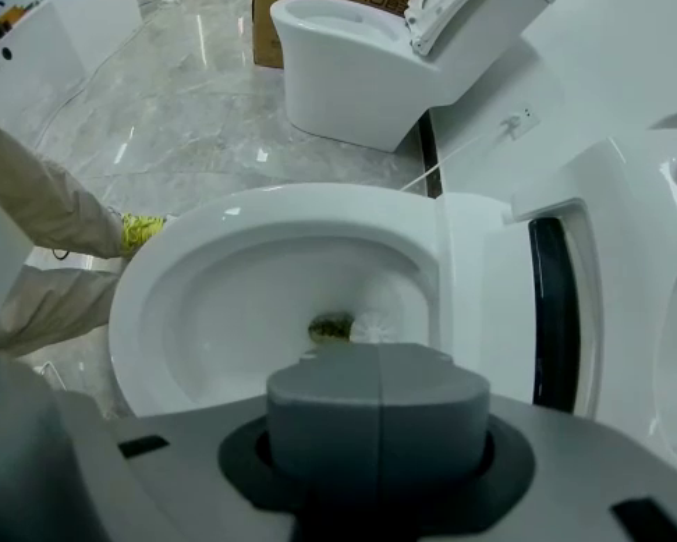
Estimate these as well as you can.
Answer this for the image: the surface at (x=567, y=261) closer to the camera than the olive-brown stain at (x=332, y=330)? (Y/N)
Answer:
Y
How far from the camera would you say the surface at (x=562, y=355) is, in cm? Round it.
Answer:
12 cm
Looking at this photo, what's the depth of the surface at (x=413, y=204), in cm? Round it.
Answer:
26 cm
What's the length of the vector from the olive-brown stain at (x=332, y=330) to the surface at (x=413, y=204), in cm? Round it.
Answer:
32 cm
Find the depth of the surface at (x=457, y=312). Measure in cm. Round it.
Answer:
21 cm
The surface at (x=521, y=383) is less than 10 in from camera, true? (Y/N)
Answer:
Y
